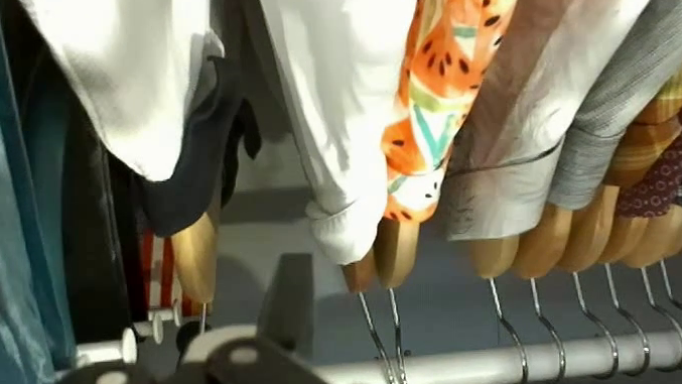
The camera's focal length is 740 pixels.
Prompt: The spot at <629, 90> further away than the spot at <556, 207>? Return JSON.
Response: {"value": false}

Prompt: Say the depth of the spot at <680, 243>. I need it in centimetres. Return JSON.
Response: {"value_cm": 46.2}

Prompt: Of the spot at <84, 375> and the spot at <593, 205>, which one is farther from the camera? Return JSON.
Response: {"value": "spot at <593, 205>"}

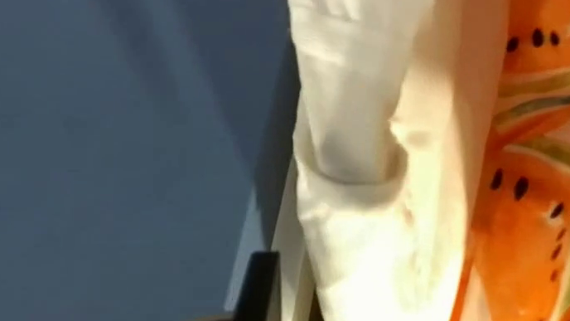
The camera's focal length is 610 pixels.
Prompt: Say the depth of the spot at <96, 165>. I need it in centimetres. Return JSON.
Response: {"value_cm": 20.0}

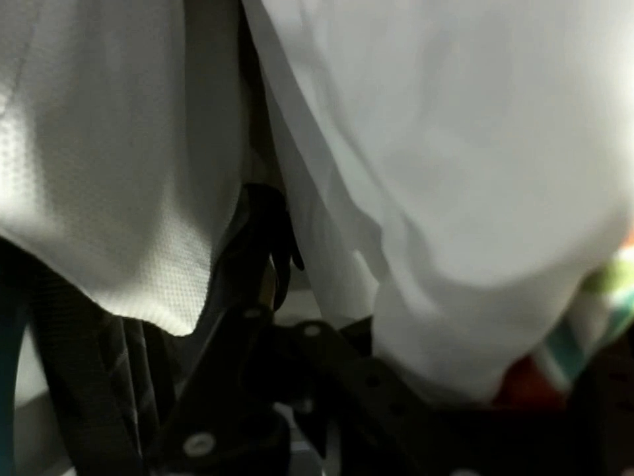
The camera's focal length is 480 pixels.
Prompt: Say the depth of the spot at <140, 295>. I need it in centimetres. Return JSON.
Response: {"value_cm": 23.1}

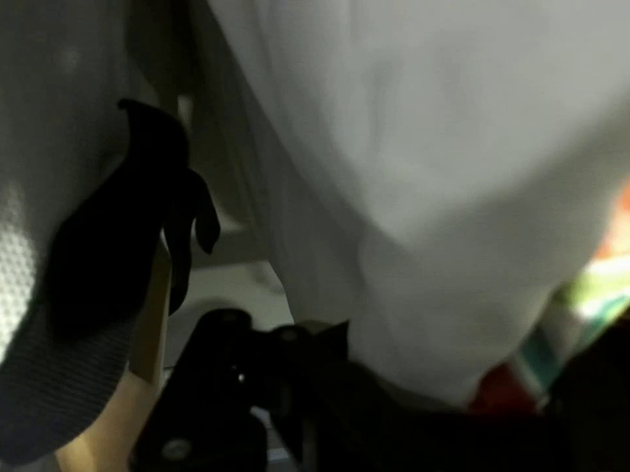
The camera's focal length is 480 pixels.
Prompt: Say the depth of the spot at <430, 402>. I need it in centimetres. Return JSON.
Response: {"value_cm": 8.9}

